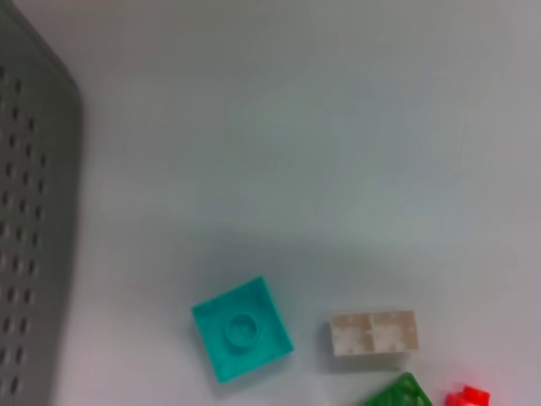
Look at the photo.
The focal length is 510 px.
- Splitting the image with a vertical line between the beige block at (382, 331) and the teal block at (243, 333), is the beige block at (382, 331) in the right or left part?
= right
- The gripper is over the green block at (404, 392) and must go to the teal block at (243, 333). Which way across the image should it move, left or right?
= left
- If the robot collected items in top-down order as shown in the photo, which of the beige block at (382, 331) or the green block at (404, 392) would be collected later?
= the green block
